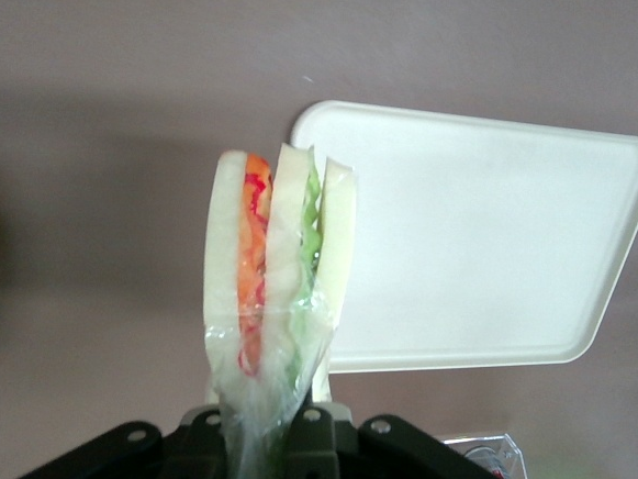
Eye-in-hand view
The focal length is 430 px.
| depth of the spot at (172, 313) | 40.1 cm |
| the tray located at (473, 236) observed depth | 42.4 cm |
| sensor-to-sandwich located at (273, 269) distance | 13.2 cm |
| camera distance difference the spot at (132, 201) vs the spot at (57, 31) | 5.2 cm |
